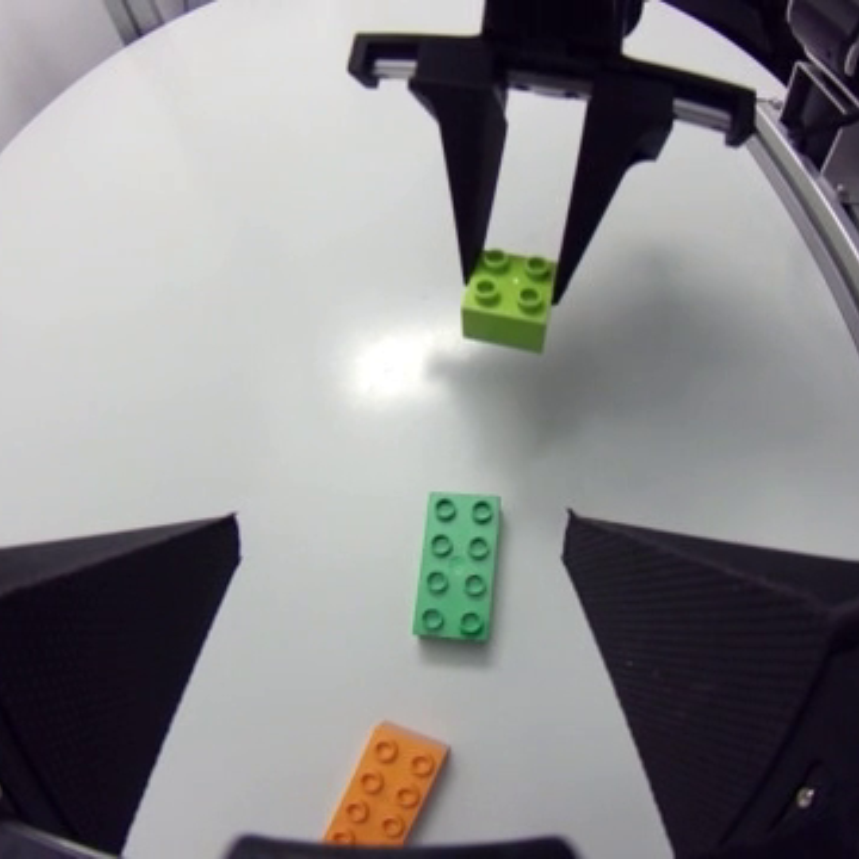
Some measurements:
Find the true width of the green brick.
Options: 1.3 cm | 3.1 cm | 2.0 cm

3.1 cm

